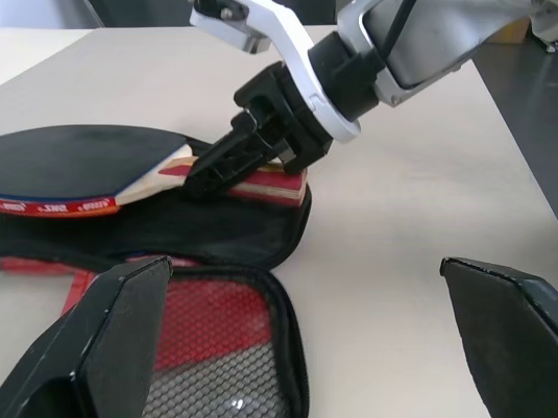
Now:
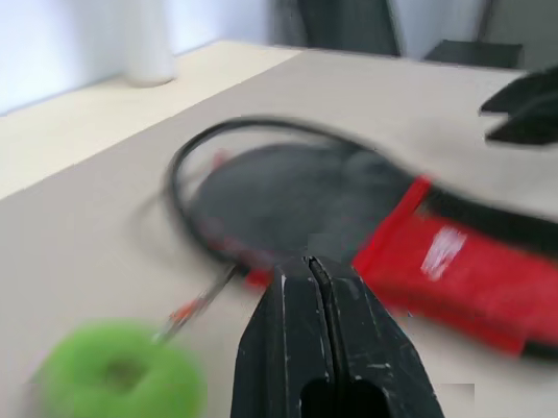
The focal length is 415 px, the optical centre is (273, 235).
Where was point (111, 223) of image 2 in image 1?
out of view
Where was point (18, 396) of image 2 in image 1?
out of view
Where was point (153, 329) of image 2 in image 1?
out of view
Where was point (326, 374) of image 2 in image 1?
on the gripper
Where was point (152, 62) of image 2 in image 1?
out of view
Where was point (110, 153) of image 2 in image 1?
out of view
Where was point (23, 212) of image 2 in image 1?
out of view
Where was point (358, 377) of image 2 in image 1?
on the gripper
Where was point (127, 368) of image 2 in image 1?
out of view
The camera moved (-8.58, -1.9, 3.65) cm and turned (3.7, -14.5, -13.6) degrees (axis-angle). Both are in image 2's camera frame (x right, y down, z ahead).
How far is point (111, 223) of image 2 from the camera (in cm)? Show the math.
In image 1: out of view, so can't triangulate
Estimated depth ≈ 29.8 cm
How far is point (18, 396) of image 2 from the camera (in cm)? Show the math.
In image 1: out of view, so can't triangulate
Estimated depth ≈ 18.8 cm
